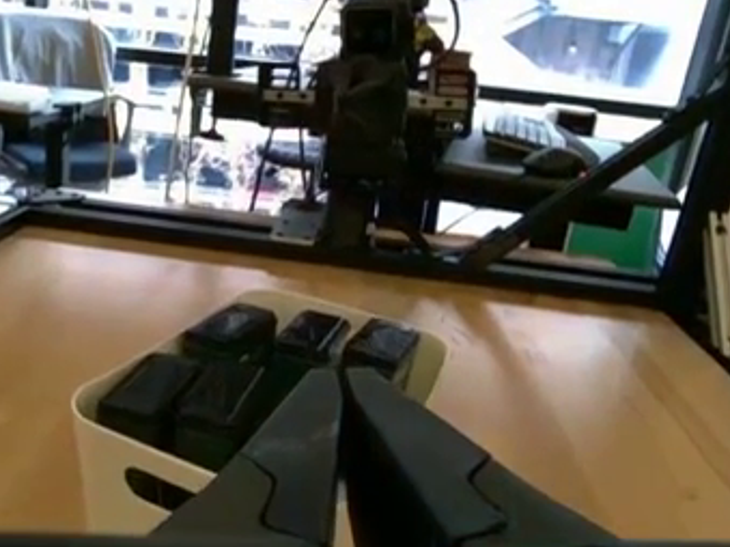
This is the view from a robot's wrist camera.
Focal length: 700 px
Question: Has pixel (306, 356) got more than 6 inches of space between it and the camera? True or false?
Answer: true

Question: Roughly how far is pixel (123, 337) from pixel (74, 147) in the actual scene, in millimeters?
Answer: roughly 2124 millimeters

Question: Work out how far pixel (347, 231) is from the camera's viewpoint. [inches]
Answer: roughly 30.1 inches

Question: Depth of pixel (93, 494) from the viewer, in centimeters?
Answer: roughly 30.5 centimeters

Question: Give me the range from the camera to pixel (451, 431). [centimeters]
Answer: roughly 8.1 centimeters

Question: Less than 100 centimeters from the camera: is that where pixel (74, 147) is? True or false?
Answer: false

